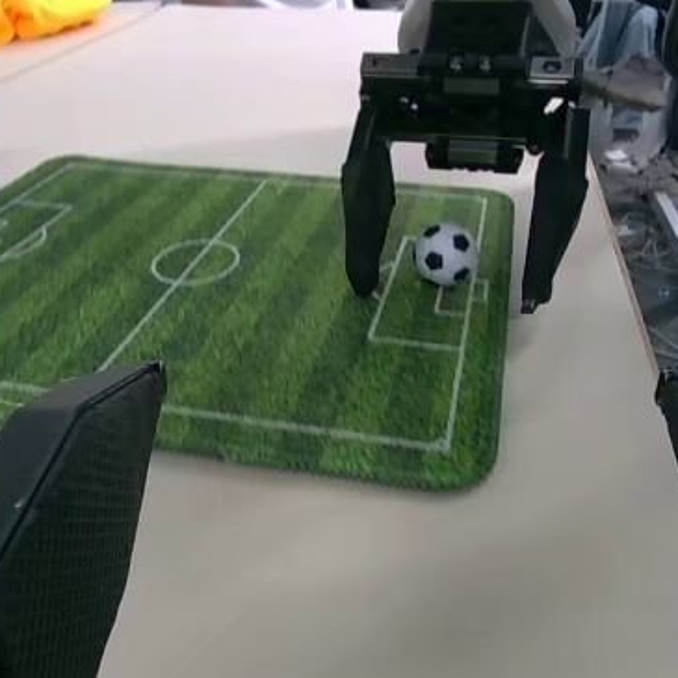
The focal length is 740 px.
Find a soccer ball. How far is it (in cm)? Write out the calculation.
Location: (444, 249)
Opposite edges: (415, 255), (478, 255)
Size in pixels = 478 − 415 = 63 px
Physical size ≈ 2.3 cm
Depth = focal length × physical size / size in pixels = 740 × 2.3 / 63 = 27.0 cm
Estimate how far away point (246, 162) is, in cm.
37.7
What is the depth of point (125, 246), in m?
0.293
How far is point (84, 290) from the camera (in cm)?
26.2
